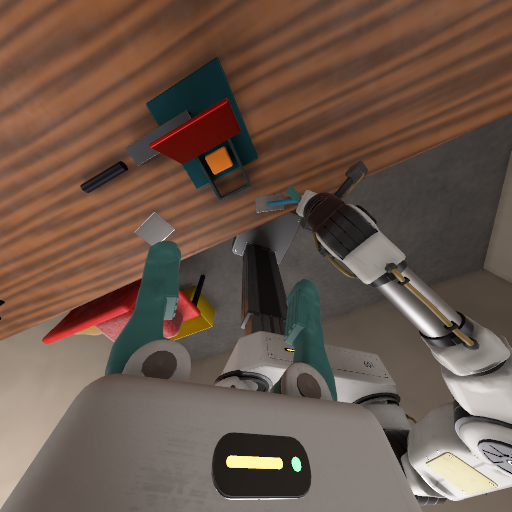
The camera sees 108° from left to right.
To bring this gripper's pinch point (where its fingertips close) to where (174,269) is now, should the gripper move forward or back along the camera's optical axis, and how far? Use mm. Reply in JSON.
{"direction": "back", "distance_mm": 30}

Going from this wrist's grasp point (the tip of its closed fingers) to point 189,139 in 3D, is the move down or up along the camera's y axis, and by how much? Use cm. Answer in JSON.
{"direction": "up", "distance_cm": 25.0}

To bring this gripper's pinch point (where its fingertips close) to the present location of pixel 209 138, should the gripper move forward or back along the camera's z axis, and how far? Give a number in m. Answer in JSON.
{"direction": "forward", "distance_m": 0.289}

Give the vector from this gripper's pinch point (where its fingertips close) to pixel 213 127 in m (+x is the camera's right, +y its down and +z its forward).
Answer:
(-0.075, -0.272, 0.256)

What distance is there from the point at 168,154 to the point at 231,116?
154 millimetres

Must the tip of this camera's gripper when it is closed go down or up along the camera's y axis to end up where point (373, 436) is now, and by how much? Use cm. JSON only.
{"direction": "down", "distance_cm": 3.2}

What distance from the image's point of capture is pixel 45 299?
751mm

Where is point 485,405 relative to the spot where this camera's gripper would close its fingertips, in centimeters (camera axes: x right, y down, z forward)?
(27.8, 16.2, 9.5)

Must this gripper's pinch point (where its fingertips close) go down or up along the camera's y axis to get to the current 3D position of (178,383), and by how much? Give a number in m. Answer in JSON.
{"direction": "down", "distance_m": 0.016}

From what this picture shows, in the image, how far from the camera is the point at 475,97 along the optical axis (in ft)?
1.557

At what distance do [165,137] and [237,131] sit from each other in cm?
16.9

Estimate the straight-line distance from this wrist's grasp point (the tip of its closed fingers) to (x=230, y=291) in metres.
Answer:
1.860

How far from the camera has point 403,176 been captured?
141.5 centimetres

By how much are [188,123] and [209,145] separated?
108 millimetres

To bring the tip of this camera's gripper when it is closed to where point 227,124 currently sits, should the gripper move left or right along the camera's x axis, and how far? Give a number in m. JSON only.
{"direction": "left", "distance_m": 0.048}

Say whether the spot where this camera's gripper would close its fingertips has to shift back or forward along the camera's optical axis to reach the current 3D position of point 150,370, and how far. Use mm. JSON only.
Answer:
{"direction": "back", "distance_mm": 69}

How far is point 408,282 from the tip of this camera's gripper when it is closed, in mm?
220

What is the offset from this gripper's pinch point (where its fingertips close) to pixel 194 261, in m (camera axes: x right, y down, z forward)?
(-0.556, 0.039, 1.599)

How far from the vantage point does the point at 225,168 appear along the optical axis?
50.7cm

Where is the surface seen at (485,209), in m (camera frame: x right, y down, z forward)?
(1.947, -0.394, 1.585)
